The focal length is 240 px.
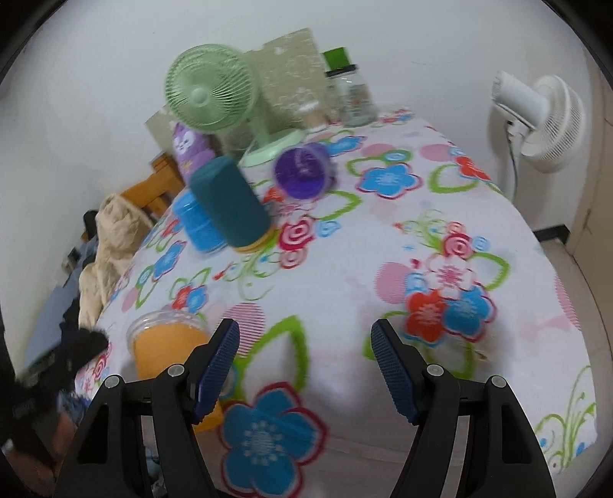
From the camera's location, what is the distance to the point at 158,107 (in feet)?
1.759

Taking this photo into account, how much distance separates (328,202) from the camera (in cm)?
28.3

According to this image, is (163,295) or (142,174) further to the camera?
(142,174)

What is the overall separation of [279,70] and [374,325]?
65.7cm

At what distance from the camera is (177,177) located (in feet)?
2.283

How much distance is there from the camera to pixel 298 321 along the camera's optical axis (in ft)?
0.608

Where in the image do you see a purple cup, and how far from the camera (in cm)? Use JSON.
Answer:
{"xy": [303, 171], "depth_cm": 33.7}

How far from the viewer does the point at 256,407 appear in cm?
14.6

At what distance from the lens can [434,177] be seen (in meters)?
0.239

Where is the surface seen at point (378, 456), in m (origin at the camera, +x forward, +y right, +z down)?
(0.096, 0.042, 0.111)

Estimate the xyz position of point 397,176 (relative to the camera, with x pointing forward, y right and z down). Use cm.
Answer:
(26.7, 11.7, -10.7)

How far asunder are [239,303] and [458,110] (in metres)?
0.741

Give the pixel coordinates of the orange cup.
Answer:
(165, 345)

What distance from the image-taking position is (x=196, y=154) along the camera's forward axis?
1.904 ft

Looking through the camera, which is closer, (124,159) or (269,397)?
(269,397)

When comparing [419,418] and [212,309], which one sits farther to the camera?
[212,309]

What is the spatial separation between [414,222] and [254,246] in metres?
0.177

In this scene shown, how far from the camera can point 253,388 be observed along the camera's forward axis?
0.519 feet

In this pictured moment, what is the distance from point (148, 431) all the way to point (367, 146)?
500 mm
